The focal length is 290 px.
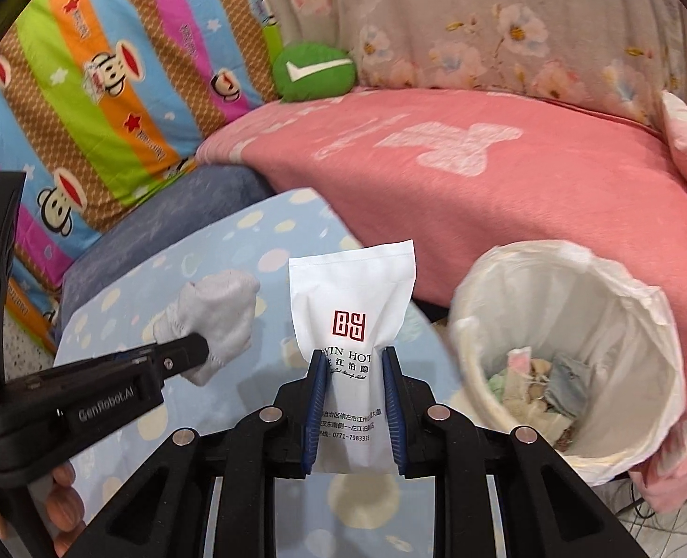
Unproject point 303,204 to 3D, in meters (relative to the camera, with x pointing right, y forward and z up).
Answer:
(-0.069, 0.488, 0.128)

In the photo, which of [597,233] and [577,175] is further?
[577,175]

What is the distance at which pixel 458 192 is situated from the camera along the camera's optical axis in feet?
1.156

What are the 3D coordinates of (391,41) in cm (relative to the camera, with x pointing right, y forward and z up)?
(16.4, 80.0, 88.5)

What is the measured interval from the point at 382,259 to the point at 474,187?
273mm

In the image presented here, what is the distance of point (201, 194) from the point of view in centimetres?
72.2

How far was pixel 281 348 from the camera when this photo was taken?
279 mm

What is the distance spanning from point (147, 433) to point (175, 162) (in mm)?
997

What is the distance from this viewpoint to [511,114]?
536 mm

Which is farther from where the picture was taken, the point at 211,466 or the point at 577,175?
the point at 577,175

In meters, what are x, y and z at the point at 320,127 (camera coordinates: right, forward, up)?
(-0.062, 0.679, 0.393)

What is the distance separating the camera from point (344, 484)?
0.176m

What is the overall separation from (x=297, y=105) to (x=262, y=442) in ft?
3.907

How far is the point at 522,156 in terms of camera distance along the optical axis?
0.379m

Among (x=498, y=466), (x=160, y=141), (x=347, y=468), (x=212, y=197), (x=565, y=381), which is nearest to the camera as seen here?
(x=498, y=466)

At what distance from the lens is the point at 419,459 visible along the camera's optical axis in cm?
6.4

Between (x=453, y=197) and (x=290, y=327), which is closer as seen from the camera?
(x=290, y=327)

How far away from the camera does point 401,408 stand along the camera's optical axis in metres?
0.081

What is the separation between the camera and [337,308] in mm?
140

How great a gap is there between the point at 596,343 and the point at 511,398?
0.465ft

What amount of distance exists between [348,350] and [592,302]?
32.0cm

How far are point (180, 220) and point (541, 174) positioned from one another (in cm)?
78.5

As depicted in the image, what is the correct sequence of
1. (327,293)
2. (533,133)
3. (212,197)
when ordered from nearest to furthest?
1. (327,293)
2. (533,133)
3. (212,197)
